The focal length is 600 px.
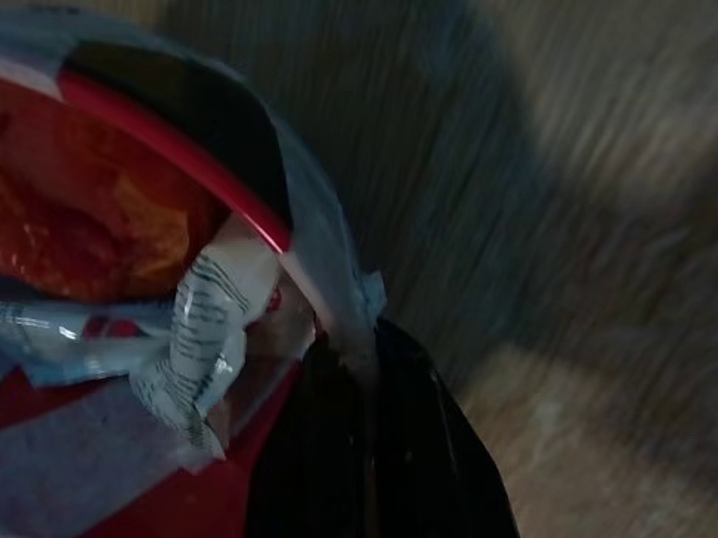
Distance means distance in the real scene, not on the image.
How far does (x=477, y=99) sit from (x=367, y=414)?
68 millimetres

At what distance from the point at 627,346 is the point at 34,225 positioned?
0.119 m

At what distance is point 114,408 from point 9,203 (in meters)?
0.053

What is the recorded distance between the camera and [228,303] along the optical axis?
0.300 feet

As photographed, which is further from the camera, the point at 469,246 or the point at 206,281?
the point at 469,246

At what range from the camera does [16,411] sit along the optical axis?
13.4 centimetres

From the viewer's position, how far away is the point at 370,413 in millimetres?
82

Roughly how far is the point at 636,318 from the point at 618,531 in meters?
0.049

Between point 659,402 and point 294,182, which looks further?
point 659,402

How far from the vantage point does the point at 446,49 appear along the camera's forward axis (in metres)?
0.118

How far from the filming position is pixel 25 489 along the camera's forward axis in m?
0.129

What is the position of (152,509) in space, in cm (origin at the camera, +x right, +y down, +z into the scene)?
(-4.6, 5.4, 13.1)

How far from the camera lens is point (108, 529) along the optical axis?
13.0cm

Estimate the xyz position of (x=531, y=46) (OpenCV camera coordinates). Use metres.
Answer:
(0.031, -0.040, 0.111)

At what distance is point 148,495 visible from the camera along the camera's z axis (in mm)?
133

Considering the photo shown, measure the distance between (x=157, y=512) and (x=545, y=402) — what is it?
0.291 ft

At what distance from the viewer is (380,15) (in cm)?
12.2

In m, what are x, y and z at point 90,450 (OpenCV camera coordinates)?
(-0.062, 0.042, 0.135)

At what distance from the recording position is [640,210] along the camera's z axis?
111mm

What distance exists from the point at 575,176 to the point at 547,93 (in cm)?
1.6

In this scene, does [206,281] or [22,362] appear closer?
[206,281]
